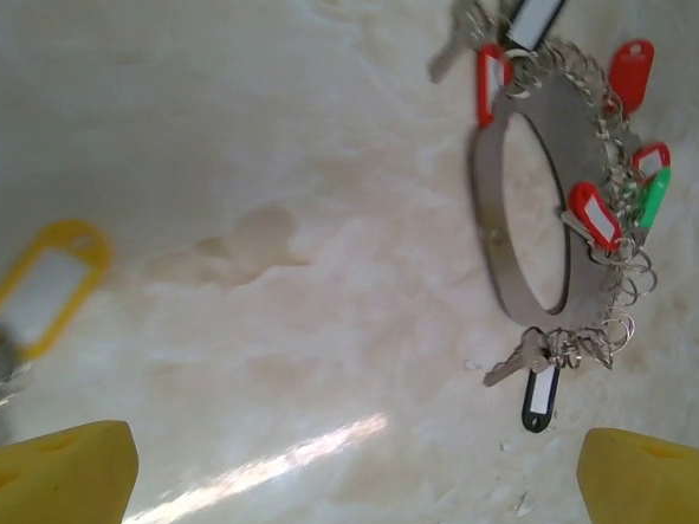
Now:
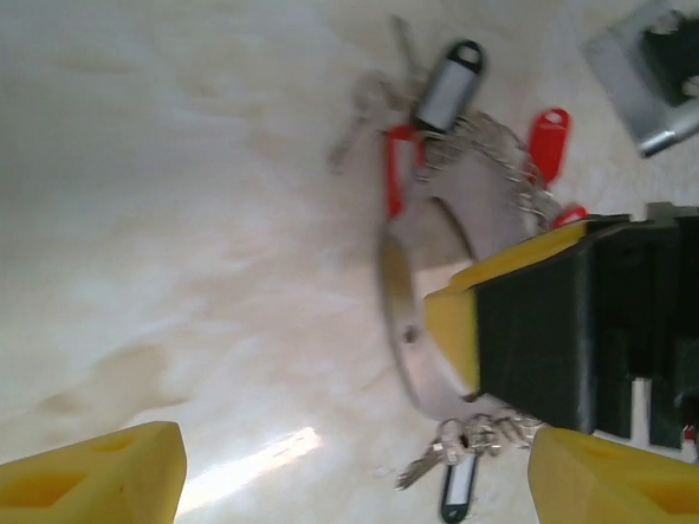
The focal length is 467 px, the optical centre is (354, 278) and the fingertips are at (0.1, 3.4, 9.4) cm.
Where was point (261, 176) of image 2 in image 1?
[372, 78]
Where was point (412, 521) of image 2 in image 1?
[496, 419]
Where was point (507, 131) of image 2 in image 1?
[589, 60]
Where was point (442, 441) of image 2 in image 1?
[526, 349]
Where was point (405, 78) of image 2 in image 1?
[496, 1]
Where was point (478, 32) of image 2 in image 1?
out of view
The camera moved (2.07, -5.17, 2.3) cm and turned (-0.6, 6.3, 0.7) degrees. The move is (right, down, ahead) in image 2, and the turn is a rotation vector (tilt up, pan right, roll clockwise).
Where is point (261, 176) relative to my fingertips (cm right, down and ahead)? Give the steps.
Match in image 1: (372, 78)
Lens distortion: small
With the camera's turn undone = (372, 78) rotated by (0.6, -6.3, -0.7) degrees = (318, 72)
Parallax in y = 72 - 176 = -104 px
Pixels from centre = 72 - 278 = -206 px
Depth = (focal length * move down - pixels from centre * move ahead) / parallax = (467 * (-5.17) - (-206) * 2.3) / (-104) = (-2414.39 - (-473.8)) / (-104) = -1940.59 / (-104) = 18.7 cm
Right of the camera = (x - centre x) * depth / focal length = (261 - 354) * 18.7 / 467 = -3.7 cm
Down from the camera = (y - centre y) * depth / focal length = (176 - 278) * 18.7 / 467 = -4.1 cm
From the fingertips = (right, down, depth) - fingertips = (-3.7, -4.1, 18.7) - (0.1, 3.4, 9.4) = (-3.8, -7.5, 9.3) cm
Between the fingers? no
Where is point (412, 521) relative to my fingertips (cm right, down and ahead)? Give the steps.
Match in image 1: (496, 419)
Lens distortion: small
With the camera's turn undone = (496, 419) rotated by (0.6, -6.3, -0.7) degrees = (443, 409)
Parallax in y = 409 - 521 = -112 px
Pixels from centre = 409 - 278 = 131 px
Depth = (focal length * move down - pixels from centre * move ahead) / parallax = (467 * (-5.17) - 131 * 2.3) / (-112) = (-2414.39 - 301.3) / (-112) = -2715.69 / (-112) = 24.2 cm
Right of the camera = (x - centre x) * depth / focal length = (412 - 354) * 24.2 / 467 = 3.0 cm
Down from the camera = (y - centre y) * depth / focal length = (521 - 278) * 24.2 / 467 = 12.6 cm
From the fingertips = (right, down, depth) - fingertips = (3.0, 12.6, 24.2) - (0.1, 3.4, 9.4) = (2.9, 9.2, 14.8) cm
Between the fingers? no
